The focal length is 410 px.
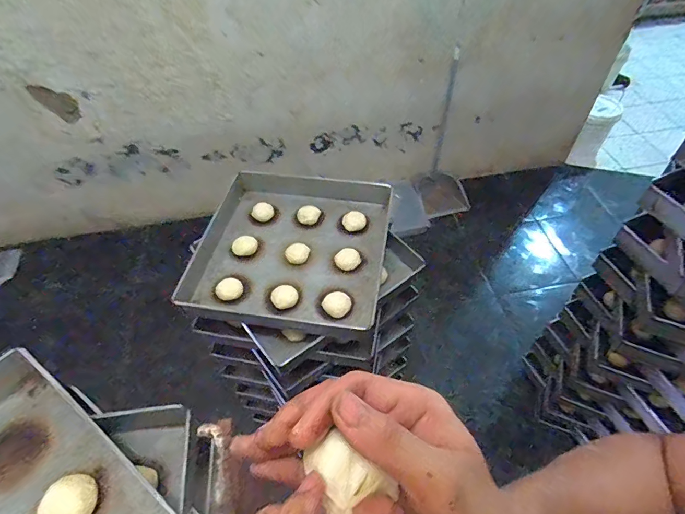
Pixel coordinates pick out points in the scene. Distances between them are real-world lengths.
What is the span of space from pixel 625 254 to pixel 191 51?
158.6 centimetres

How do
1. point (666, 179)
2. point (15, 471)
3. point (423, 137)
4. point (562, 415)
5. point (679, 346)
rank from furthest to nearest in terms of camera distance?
point (423, 137), point (562, 415), point (679, 346), point (666, 179), point (15, 471)

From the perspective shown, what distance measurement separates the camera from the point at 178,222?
2123 millimetres

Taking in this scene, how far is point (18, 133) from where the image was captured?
65.23 inches

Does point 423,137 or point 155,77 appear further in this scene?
point 423,137

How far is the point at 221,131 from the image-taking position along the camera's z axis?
1842mm

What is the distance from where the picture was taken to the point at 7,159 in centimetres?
171.7

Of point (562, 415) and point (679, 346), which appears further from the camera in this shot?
point (562, 415)

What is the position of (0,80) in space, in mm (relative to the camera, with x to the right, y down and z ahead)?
(-1267, -652, 1508)

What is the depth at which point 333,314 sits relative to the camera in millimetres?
861

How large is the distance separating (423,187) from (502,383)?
108.8cm

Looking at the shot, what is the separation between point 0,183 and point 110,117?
59.4 centimetres

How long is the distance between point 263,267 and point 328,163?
4.003ft

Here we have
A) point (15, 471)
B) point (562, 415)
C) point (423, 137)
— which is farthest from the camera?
point (423, 137)

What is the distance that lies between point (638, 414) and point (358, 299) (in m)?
0.846

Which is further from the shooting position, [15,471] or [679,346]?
[679,346]

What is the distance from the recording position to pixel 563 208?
6.573 ft

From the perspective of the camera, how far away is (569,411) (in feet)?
4.334

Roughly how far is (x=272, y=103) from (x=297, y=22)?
14.12 inches

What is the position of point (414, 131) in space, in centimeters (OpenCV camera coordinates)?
(35.3, -61.4, 199.1)

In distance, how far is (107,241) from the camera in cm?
207.4

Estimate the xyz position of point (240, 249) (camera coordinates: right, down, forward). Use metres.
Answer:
(-0.238, -0.018, 0.950)

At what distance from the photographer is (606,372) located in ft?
3.574
